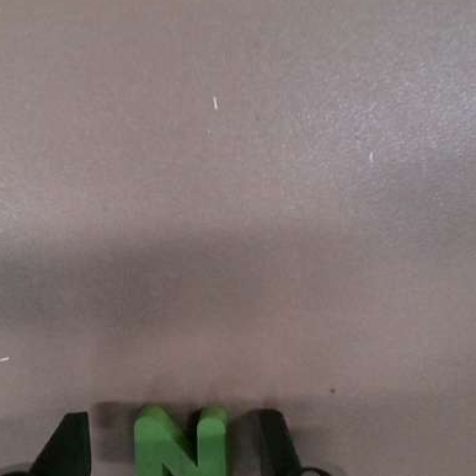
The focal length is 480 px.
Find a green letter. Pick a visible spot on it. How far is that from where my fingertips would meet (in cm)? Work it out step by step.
Where the fingertips would meet: at (173, 433), depth ≈ 16.4 cm
Green letter: at (161, 445), depth ≈ 14.6 cm
Forward = object depth − fingertip depth = 14.6 − 16.4 = -1.8 cm
Right of the fingertips ≈ -0.2 cm
Down from the fingertips ≈ -0.3 cm
Distance = √(forward² + right² + down²) = √((-1.8)² + (-0.2)² + (-0.3)²) = 1.8 cm
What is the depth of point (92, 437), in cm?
16.1
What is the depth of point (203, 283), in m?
0.151
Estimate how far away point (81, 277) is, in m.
0.155
